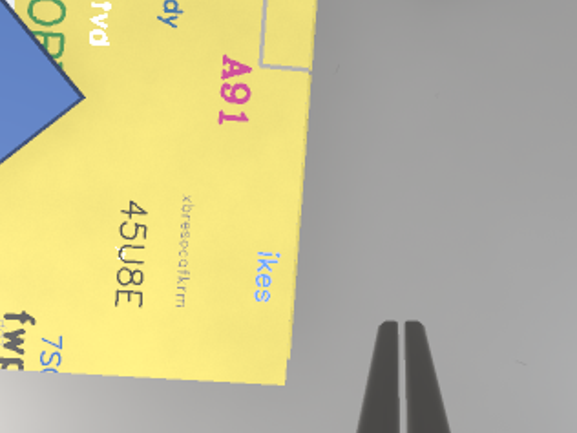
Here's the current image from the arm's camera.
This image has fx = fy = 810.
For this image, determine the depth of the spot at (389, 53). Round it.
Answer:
Around 33 cm.
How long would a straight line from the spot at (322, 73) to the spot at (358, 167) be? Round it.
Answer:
Roughly 4 cm in a straight line.
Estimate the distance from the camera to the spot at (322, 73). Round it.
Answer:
Looks like 34 cm.
